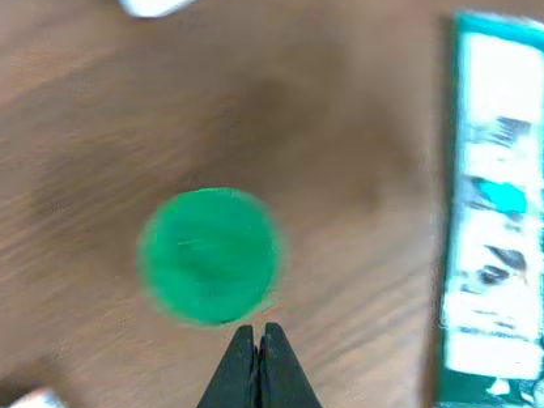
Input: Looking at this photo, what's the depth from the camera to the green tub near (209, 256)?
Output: approx. 20.1 centimeters
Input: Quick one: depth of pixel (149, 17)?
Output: approx. 30.2 centimeters
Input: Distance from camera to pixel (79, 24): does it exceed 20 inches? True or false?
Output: false
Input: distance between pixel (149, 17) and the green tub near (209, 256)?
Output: approx. 19.8 centimeters
